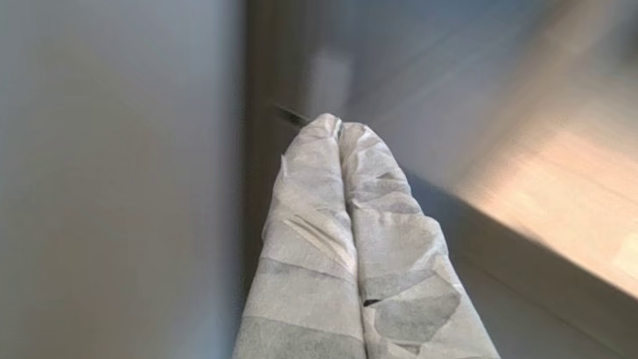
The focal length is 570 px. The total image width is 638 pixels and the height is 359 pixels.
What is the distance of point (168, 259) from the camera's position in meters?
0.59

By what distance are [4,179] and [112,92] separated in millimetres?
99

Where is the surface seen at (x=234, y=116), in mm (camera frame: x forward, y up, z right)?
(572, 63, -87)

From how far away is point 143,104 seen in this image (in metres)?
0.46

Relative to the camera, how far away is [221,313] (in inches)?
29.96

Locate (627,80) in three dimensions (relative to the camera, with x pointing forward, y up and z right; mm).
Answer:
(2314, 393, 1213)

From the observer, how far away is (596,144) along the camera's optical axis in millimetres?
2018

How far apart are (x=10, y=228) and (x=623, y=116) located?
7.241 feet

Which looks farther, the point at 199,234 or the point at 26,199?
the point at 199,234

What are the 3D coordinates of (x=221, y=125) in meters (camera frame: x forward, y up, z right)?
(0.560, 0.053, -0.098)

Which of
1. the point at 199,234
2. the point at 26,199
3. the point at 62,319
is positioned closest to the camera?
the point at 26,199

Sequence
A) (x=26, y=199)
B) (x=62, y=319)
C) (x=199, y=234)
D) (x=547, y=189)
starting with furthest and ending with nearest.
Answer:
(x=547, y=189), (x=199, y=234), (x=62, y=319), (x=26, y=199)

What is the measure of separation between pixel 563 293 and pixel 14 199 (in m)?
1.42

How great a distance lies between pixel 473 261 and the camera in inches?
61.25

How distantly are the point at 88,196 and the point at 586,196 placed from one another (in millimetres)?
1688

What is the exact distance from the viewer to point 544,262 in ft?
5.19

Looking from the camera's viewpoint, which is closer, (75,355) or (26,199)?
(26,199)

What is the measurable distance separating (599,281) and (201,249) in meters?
1.27

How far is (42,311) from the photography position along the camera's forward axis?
1.565 ft

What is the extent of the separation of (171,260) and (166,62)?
0.24m

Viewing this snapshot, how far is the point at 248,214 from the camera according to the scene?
27.15 inches

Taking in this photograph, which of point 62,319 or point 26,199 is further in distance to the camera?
point 62,319

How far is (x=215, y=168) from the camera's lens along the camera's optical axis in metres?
0.59
